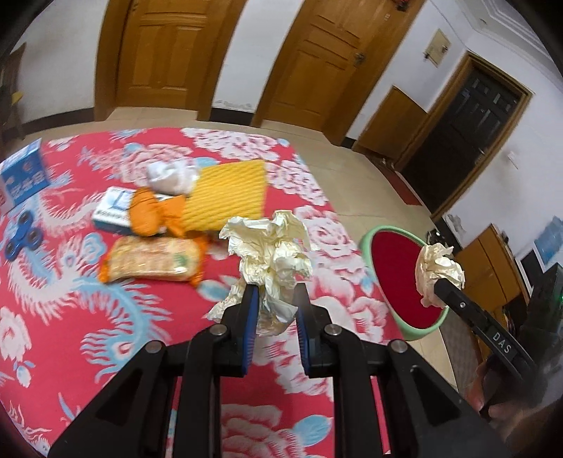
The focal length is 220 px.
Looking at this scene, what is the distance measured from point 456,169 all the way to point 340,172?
1.49 meters

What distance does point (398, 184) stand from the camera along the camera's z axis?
2.15 m

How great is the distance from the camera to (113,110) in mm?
1222

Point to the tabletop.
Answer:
[63, 317]

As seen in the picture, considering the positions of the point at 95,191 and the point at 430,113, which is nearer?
the point at 95,191

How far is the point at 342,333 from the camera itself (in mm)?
72

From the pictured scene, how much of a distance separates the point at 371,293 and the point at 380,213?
1457mm

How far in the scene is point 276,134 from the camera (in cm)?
173.2

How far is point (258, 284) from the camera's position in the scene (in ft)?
0.37

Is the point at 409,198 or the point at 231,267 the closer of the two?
the point at 231,267

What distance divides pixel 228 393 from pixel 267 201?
0.772 feet

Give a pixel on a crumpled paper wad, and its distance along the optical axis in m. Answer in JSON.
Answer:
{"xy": [271, 253], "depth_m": 0.118}

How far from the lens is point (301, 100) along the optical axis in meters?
1.79

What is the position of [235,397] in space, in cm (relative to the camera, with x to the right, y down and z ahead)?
(-3.5, 13.5, 13.7)

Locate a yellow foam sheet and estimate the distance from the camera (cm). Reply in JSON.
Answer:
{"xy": [228, 194], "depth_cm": 19.7}

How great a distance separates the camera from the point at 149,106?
1377 millimetres

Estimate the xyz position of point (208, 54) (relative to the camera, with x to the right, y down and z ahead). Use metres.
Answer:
(-0.539, -1.361, 1.164)

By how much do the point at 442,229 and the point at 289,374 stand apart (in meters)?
2.46

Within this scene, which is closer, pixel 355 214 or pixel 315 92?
pixel 355 214

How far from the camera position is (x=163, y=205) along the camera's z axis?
18.4 centimetres

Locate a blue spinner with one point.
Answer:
(23, 239)

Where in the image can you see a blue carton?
[25,176]

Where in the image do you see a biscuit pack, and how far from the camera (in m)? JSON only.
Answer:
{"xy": [151, 260], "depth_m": 0.164}
